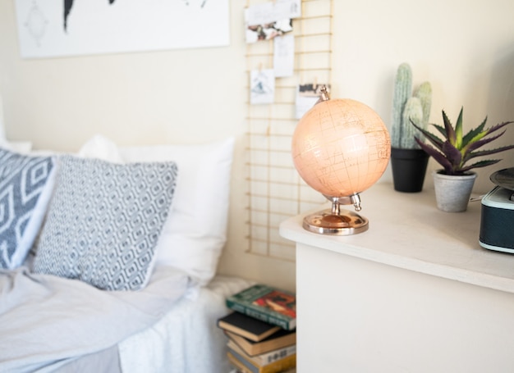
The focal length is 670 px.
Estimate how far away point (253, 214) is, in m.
1.853
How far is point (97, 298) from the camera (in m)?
1.534
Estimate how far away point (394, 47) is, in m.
1.544
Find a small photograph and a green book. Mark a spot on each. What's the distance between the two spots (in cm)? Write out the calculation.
Small photograph: at (268, 30), depth ≈ 168.7 cm
Green book: at (266, 305), depth ≈ 164.8 cm
Difference across the image ≈ 68.2 cm
Depth difference = 168.7 - 164.8 = 3.9 cm
Distance = √(difference across the image² + depth difference²) = √(68.2² + 3.9²) = 68.3 cm
